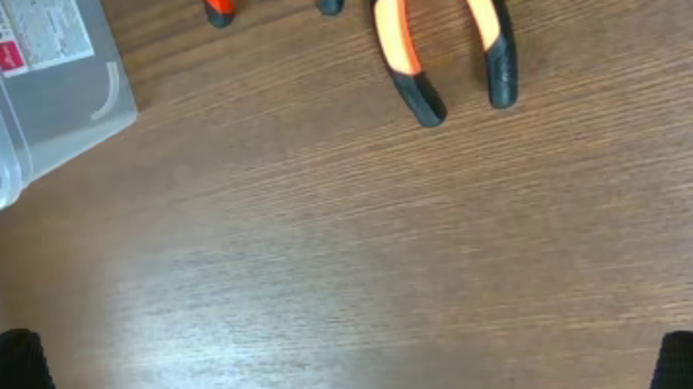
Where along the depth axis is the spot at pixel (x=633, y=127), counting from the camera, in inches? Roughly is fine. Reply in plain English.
Around 10 inches.

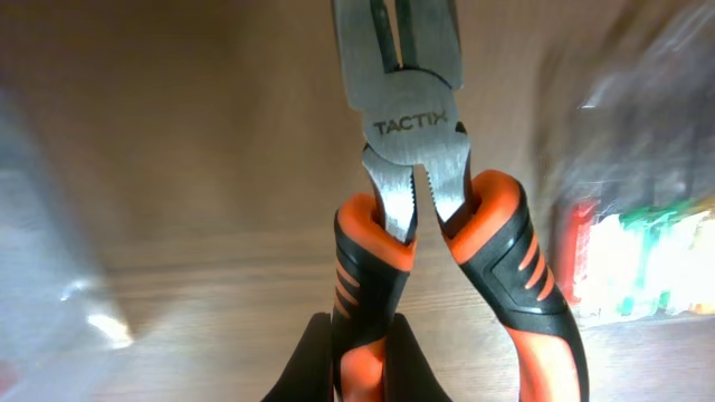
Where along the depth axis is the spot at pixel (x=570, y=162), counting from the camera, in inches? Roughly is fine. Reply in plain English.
Around 7 inches.

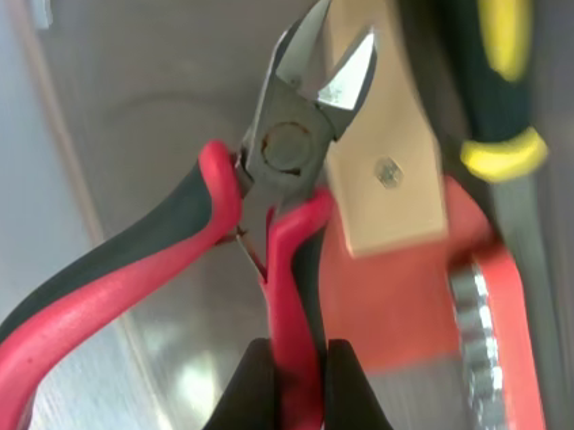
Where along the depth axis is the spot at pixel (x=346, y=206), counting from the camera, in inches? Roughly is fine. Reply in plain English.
Around 6 inches.

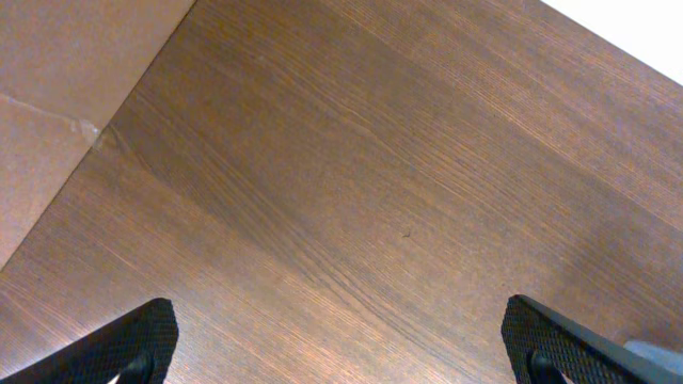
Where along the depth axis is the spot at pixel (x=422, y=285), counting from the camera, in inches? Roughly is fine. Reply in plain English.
Around 15 inches.

